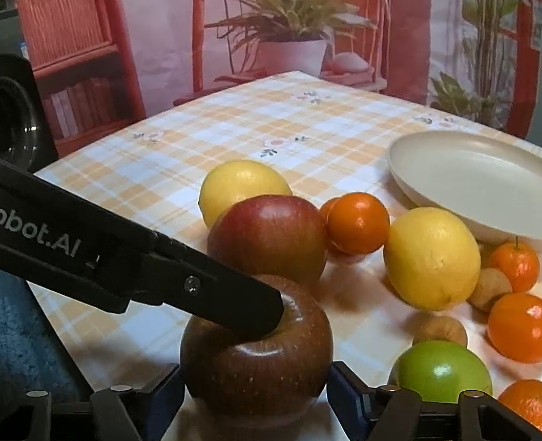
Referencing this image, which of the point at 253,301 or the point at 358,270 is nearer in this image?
the point at 253,301

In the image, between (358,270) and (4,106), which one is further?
(4,106)

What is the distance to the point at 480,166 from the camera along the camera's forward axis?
0.344 metres

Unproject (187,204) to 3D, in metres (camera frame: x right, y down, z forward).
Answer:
(-0.071, -0.015, 0.322)

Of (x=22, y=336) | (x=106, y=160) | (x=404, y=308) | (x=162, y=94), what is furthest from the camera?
(x=162, y=94)

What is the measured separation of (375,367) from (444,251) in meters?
0.070

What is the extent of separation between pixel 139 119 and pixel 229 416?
740mm

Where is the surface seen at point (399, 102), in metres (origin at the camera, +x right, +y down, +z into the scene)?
(0.194, -0.183, 0.540)

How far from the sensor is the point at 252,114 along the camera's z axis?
511 millimetres

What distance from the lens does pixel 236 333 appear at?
0.377 feet

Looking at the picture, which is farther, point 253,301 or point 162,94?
point 162,94

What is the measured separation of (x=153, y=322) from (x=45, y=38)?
68.3 centimetres

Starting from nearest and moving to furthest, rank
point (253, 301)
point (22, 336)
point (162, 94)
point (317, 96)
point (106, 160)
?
1. point (253, 301)
2. point (22, 336)
3. point (106, 160)
4. point (317, 96)
5. point (162, 94)

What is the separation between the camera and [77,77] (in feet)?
2.170

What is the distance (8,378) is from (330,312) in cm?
21.7

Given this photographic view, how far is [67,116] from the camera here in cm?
69.6

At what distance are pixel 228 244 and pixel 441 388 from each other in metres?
0.121

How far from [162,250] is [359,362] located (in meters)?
0.137

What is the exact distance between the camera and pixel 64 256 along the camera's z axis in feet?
0.221

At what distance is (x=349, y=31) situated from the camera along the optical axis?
73.7 cm

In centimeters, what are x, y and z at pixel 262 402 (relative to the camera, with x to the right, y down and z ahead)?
(-0.2, 5.7, 11.0)

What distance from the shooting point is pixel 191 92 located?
754 millimetres

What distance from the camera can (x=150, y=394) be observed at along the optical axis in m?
0.095
